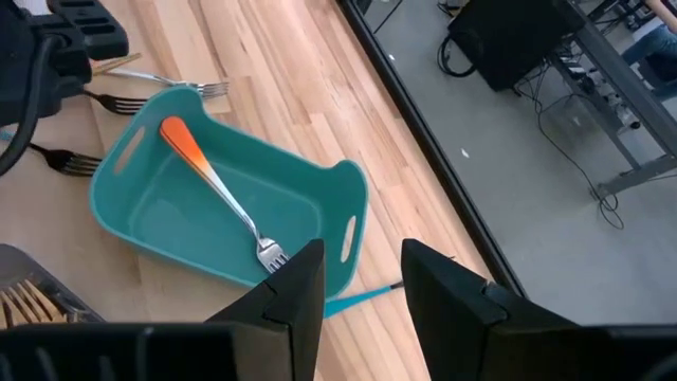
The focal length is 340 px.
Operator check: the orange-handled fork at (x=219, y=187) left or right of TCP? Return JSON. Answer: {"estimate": "left"}
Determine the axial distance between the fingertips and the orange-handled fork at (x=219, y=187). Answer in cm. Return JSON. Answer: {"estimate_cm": 20.3}
